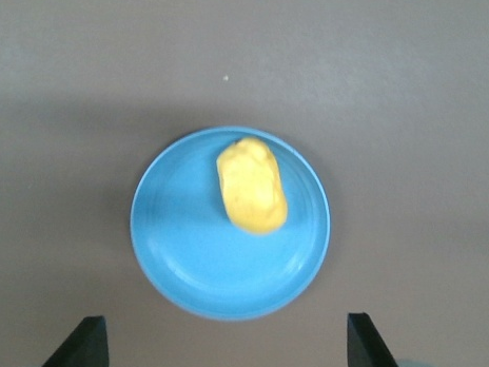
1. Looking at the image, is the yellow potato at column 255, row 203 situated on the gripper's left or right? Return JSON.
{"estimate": "right"}
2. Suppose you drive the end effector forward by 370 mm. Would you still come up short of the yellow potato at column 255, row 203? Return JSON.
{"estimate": false}
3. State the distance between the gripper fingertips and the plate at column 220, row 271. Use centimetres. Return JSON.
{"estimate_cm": 26.5}
